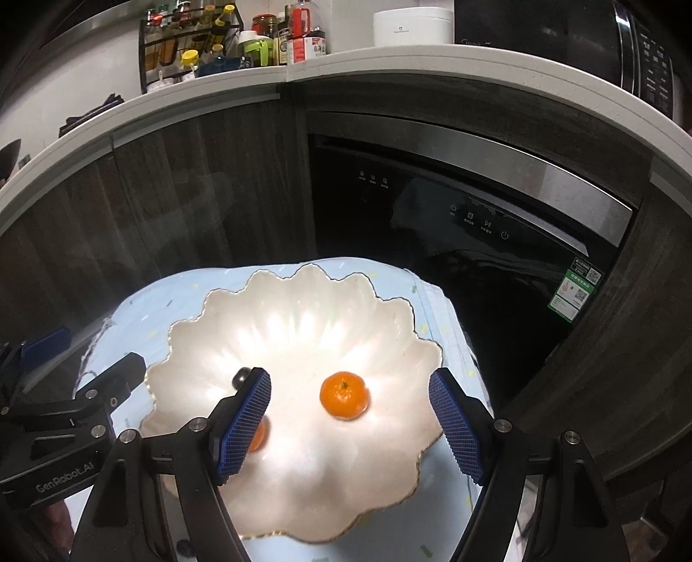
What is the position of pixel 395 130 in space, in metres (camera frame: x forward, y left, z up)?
(0.338, -0.070, 0.252)

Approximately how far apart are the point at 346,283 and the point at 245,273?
0.202 m

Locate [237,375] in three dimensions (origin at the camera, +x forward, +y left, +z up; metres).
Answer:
(0.249, 0.115, -0.079)

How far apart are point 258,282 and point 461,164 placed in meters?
0.298

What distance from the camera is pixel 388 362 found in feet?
0.858

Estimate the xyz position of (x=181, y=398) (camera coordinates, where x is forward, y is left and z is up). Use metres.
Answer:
(0.223, 0.175, -0.105)

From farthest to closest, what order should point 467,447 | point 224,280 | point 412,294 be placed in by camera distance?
1. point 224,280
2. point 412,294
3. point 467,447

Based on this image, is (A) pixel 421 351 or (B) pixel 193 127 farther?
(B) pixel 193 127

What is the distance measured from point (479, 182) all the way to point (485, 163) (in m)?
0.031

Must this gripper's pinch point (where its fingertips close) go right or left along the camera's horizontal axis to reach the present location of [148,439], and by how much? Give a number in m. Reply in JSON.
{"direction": "left", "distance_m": 0.070}

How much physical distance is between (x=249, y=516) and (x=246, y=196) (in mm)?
576

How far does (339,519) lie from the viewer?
13.7 centimetres

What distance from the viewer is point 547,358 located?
31.1cm

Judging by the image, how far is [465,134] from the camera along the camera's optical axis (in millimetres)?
261

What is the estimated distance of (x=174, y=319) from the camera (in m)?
0.341

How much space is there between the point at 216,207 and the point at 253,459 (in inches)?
19.43

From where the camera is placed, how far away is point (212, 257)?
555 mm

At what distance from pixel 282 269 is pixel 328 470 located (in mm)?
300

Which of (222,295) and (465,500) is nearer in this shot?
(465,500)

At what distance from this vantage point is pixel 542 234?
25.2 cm

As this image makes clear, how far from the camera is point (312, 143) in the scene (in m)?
0.502

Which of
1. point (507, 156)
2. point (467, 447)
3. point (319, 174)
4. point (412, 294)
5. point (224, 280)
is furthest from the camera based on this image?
point (319, 174)

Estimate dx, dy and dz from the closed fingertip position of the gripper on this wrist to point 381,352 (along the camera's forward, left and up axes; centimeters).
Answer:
(14.1, -3.2, -2.0)

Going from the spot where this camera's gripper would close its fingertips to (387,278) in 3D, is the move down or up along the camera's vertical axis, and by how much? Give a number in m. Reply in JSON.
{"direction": "up", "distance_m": 0.065}

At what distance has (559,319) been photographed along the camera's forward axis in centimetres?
27.4

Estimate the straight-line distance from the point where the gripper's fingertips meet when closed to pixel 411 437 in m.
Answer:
0.110
